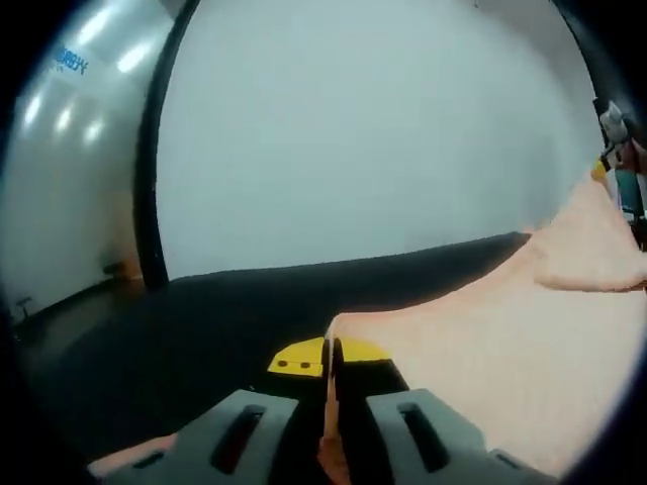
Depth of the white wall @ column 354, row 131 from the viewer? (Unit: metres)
0.490m
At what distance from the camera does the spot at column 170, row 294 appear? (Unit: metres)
0.344m
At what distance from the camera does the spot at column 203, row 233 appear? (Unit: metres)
0.469m
